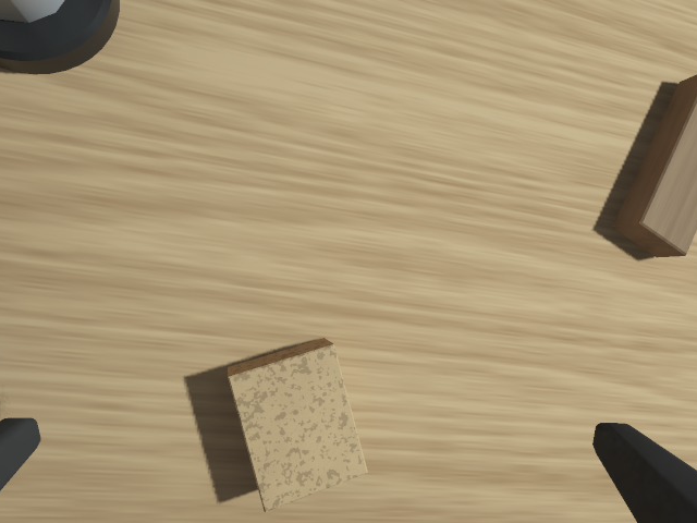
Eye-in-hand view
Which of these is closer to the viewer: the block located at column 683, row 166 or the box located at column 296, row 422?
A: the block B: the box
B
How much extra distance from the camera does the spot at pixel column 686, row 280 have compared with the spot at pixel column 149, row 63?
A: 0.019m B: 0.085m C: 0.052m D: 0.032m
B
The spot at pixel column 46, row 287 vs the spot at pixel column 467, row 511: is the first one nearer the camera?
A: No B: Yes
B
Work out which of the spot at pixel column 21, row 377 and the spot at pixel column 674, row 157 is closer to the camera.
A: the spot at pixel column 674, row 157 B: the spot at pixel column 21, row 377
B
Under 0.15m from the camera, the spot at pixel column 297, row 270?
A: No B: Yes
A
